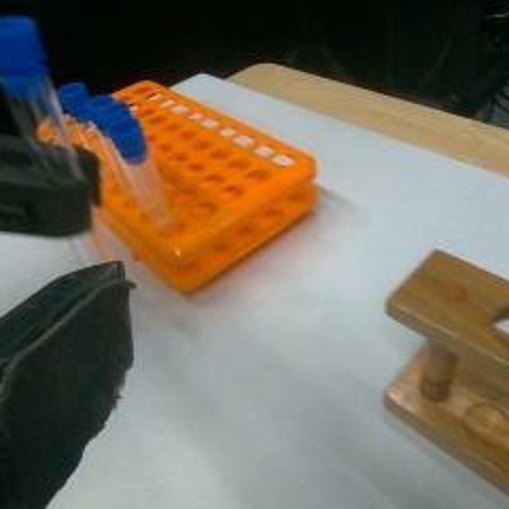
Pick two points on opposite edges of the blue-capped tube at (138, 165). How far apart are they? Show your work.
Actual span ~ 6.4 cm
Edge pixels: (121, 119), (161, 227)
Span in the image = sqrt((161 - 121)**2 + (227 - 119)**2) = 115 px
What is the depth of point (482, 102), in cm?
167.1
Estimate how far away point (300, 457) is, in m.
0.22
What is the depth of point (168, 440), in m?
0.23
